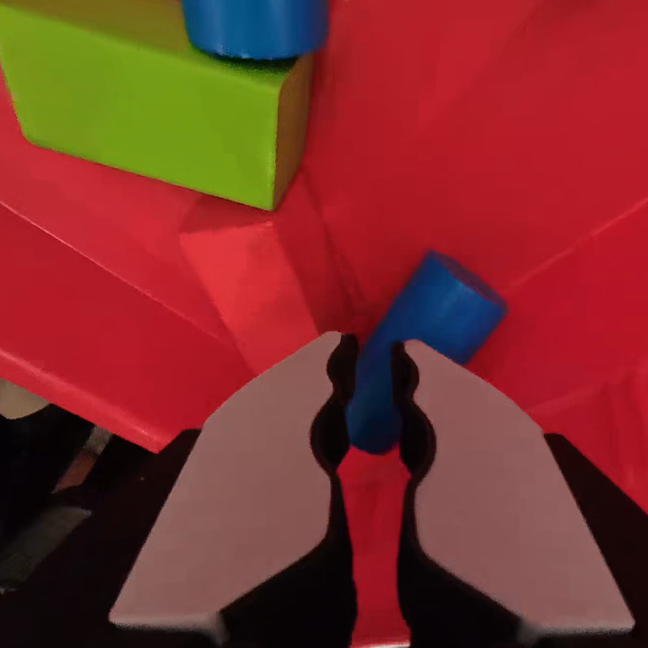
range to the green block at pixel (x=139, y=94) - 122mm
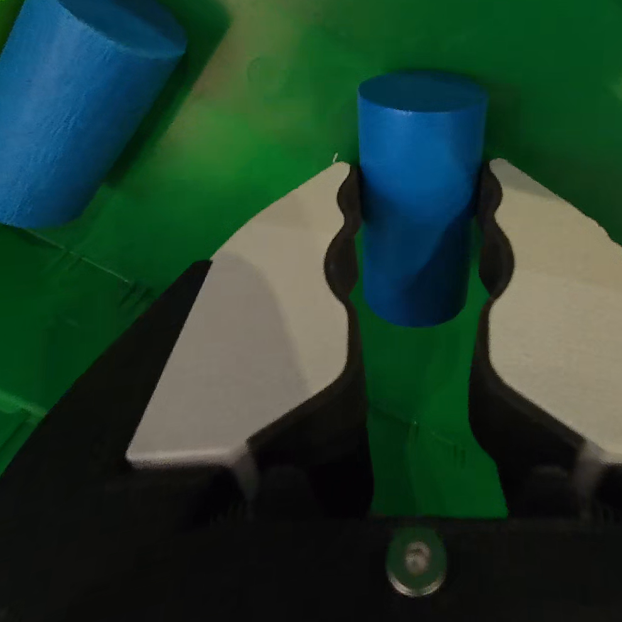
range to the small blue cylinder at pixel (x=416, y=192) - 109mm
